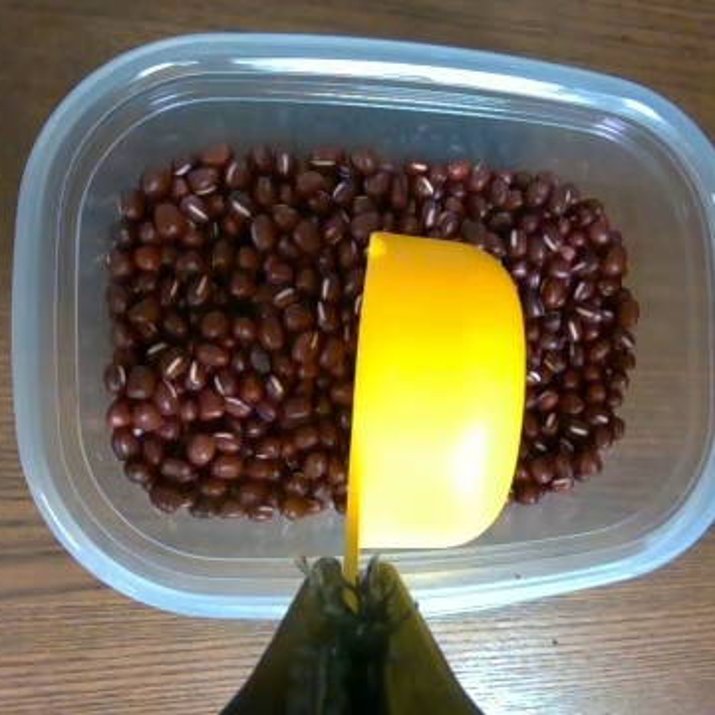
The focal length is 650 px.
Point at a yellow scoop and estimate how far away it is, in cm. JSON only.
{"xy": [439, 370], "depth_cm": 10.2}
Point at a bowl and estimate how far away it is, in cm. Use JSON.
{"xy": [298, 92], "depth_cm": 13.7}
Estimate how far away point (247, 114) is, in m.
0.14
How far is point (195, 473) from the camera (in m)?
0.15
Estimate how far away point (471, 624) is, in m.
0.21
